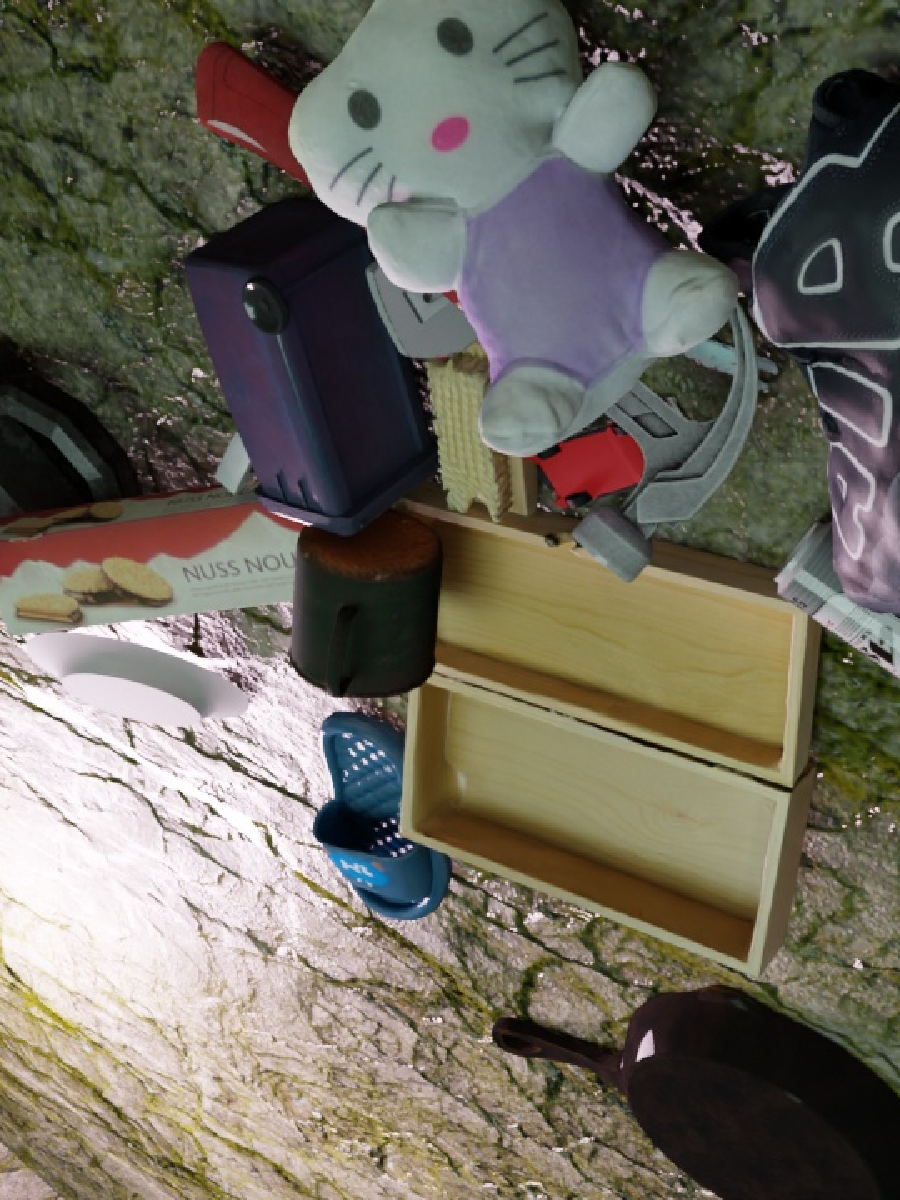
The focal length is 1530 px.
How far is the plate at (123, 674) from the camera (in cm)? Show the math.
Edges: (24, 647), (245, 710)
Real size across the view ≈ 17.2 cm
Size in the image = √((245 − 24)² + (710 − 647)²) = 230 px
Depth = focal length × real size ÷ size in the image = 1530 × 17.2 ÷ 230 = 114.4 cm
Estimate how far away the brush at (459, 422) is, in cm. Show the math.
Edges: (441, 359), (501, 519)
Real size across the view ≈ 9.0 cm
Size in the image = √((501 − 441)² + (519 − 359)²) = 171 px
Depth = focal length × real size ÷ size in the image = 1530 × 9.0 ÷ 171 = 80.5 cm
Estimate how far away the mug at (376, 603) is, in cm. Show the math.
Edges: (387, 510), (387, 696)
Real size across the view ≈ 10.3 cm
Size in the image = 696 − 510 = 186 px
Depth = focal length × real size ÷ size in the image = 1530 × 10.3 ÷ 186 = 84.7 cm
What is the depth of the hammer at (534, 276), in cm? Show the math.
Edges: (205, 46), (651, 555)
Real size across the view ≈ 31.4 cm
Size in the image = √((651 − 205)² + (555 − 46)²) = 677 px
Depth = focal length × real size ÷ size in the image = 1530 × 31.4 ÷ 677 = 71.0 cm
